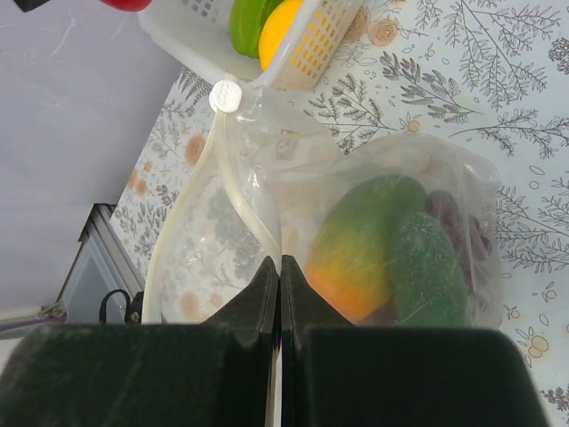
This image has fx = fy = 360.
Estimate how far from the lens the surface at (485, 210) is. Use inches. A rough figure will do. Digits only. 11
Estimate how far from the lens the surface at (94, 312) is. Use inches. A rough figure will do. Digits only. 26
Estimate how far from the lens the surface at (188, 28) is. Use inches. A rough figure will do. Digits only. 18
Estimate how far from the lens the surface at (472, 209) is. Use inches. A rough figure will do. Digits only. 11
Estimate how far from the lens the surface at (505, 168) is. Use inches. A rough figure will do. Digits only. 11
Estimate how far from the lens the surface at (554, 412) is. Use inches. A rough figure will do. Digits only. 10
